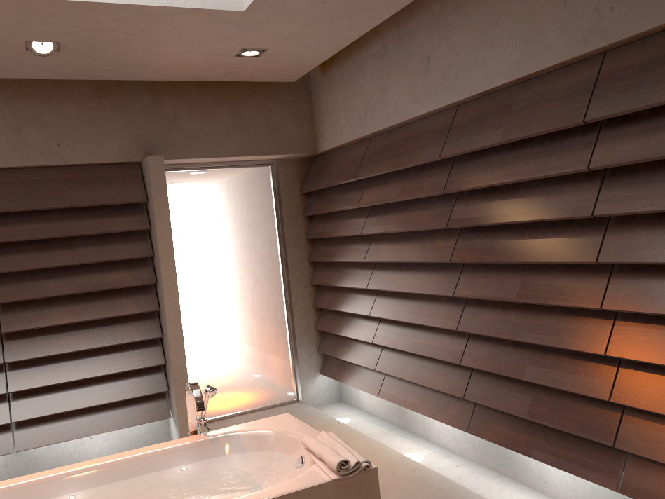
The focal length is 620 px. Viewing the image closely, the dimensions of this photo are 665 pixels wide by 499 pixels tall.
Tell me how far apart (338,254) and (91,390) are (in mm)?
1955

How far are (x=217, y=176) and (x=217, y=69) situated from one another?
1049 mm

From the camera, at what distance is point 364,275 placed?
440cm

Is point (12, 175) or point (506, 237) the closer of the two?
point (506, 237)

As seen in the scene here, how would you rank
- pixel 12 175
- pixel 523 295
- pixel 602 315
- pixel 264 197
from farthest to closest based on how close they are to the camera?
pixel 264 197
pixel 12 175
pixel 523 295
pixel 602 315

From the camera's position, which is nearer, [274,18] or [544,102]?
[544,102]

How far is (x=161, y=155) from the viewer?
417 centimetres

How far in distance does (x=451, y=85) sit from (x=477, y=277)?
1.04 meters

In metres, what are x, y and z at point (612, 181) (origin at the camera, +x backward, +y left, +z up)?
(-2.48, -1.12, 0.27)

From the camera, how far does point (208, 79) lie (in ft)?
14.0

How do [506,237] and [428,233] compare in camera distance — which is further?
[428,233]

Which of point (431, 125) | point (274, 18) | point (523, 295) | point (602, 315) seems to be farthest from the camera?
point (431, 125)

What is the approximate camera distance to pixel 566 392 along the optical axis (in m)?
2.84

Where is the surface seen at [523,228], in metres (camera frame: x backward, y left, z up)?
(-2.98, -0.92, 0.10)

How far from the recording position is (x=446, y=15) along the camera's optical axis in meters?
3.32

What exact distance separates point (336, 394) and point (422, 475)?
1.92 meters

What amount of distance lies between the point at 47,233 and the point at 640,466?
3582 mm

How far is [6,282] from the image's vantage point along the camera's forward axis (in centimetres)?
397

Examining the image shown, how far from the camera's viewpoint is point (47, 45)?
3.30 m

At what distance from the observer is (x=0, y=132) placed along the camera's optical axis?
13.1ft

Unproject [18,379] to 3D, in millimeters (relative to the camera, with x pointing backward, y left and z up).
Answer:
(-3965, 1998, -827)

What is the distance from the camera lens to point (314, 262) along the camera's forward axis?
17.0 feet

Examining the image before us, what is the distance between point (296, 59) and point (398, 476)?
2.61 m
